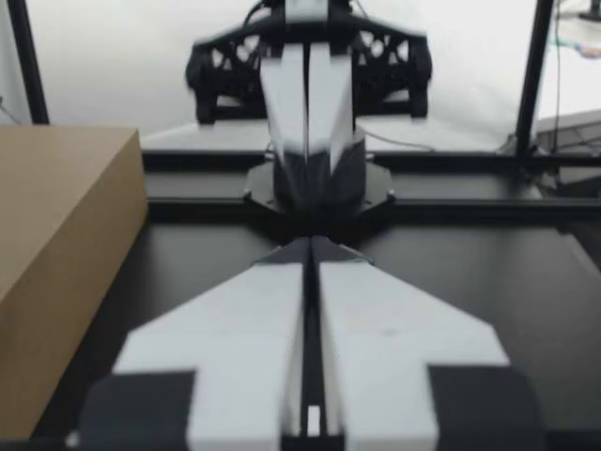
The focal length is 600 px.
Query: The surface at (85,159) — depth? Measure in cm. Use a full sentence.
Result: The surface at (85,159) sits 63.2 cm from the camera.
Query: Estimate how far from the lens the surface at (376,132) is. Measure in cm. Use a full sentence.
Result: The range from the camera to the surface at (376,132) is 103.0 cm.
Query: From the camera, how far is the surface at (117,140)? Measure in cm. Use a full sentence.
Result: The surface at (117,140) lies at roughly 67.9 cm from the camera.
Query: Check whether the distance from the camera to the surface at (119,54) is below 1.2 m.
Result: Yep
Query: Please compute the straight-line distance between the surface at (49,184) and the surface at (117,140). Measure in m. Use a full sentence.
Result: Measured in 3D, the distance from the surface at (49,184) to the surface at (117,140) is 0.120 m.
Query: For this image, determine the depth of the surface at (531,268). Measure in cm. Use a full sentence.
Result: The surface at (531,268) sits 67.0 cm from the camera.
